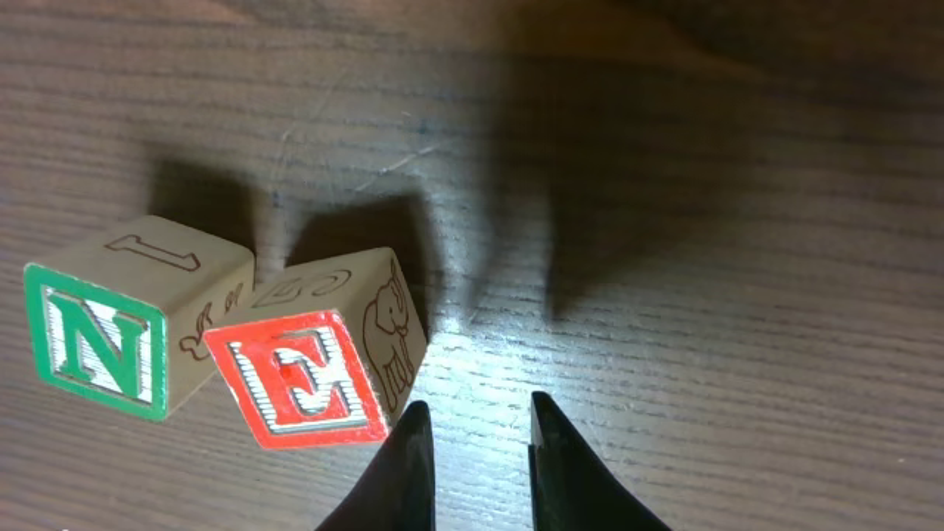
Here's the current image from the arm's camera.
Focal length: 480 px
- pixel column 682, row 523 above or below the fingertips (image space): Below
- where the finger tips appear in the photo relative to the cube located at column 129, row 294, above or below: Below
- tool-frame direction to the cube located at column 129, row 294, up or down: Up
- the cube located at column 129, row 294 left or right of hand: Left
